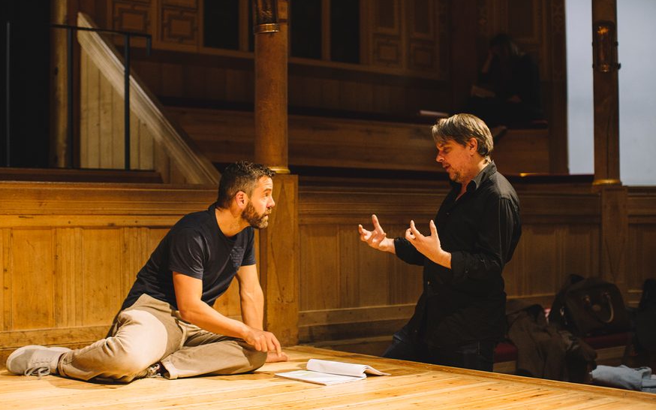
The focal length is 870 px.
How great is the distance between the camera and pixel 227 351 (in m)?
3.78

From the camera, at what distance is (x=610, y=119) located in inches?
253

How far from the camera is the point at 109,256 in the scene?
448 cm

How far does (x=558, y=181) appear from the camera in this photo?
7.56m

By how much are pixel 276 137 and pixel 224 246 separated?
1.25 metres

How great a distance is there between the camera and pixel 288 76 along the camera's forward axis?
8.13 m

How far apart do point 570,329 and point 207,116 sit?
311 cm

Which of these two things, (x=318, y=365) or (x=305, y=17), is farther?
(x=305, y=17)

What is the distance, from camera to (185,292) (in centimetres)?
363

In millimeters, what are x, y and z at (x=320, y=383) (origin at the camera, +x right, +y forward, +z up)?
(-29, 3530, -727)

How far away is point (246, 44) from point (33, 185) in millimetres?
3931

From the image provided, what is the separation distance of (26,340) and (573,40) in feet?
22.6

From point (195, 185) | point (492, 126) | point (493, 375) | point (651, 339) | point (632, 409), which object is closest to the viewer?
point (632, 409)

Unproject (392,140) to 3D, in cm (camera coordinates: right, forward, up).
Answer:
(56, 758, 57)

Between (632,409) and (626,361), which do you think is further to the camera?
(626,361)

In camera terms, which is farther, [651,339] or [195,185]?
[651,339]

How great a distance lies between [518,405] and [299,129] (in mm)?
4354

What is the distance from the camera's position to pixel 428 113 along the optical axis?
26.3ft

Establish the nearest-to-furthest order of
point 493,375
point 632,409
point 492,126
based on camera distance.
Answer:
point 632,409, point 493,375, point 492,126

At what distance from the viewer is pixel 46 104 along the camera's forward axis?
702cm

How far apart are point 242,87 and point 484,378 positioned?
490cm

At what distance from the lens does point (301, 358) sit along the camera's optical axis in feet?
14.3

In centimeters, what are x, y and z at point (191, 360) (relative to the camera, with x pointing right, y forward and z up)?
(-60, 376, -68)
